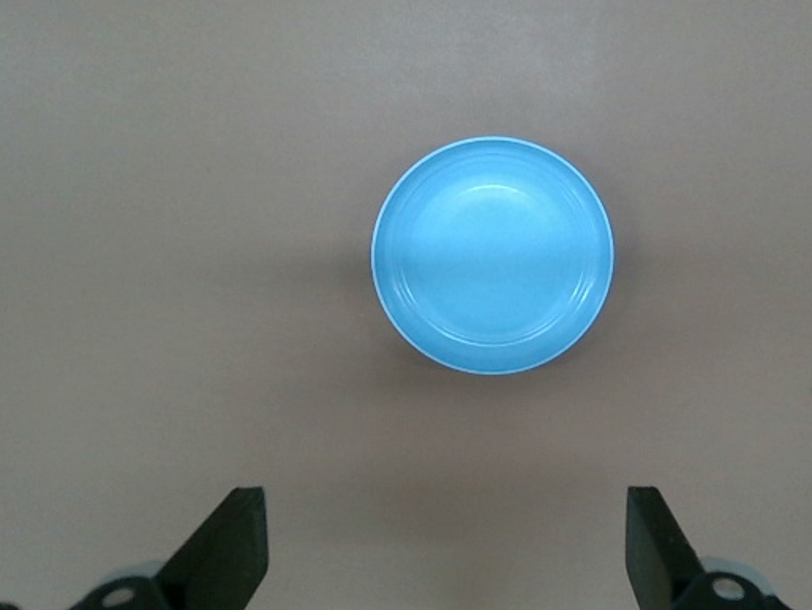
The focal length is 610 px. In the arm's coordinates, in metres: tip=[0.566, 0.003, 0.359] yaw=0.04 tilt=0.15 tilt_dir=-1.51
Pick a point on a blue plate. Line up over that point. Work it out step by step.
Blue plate: pixel (493, 255)
Going straight down, the gripper lands at: (473, 243)
Gap right in the image ≈ 0.018 m
Gap up in the image ≈ -0.011 m
Image right, in the arm's axes = (cos(yaw), sin(yaw)) = (cos(0.04), sin(0.04)) = (0.999, 0.040)
Image up, in the arm's axes = (-sin(yaw), cos(yaw)) = (-0.040, 0.999)
Move = gap right × image right + gap up × image up = 0.018 × (0.999, 0.040) + (-0.011) × (-0.040, 0.999) = (0.018, -0.010) m
Target = tip + move = (0.566, 0.003) + (0.018, -0.010) = (0.584, -0.007) m
Length of the move = √(0.018² + (-0.010)²) = 0.021 m
Already lined up (within 0.02 m)? 0.021 ≥ 0.02, so no
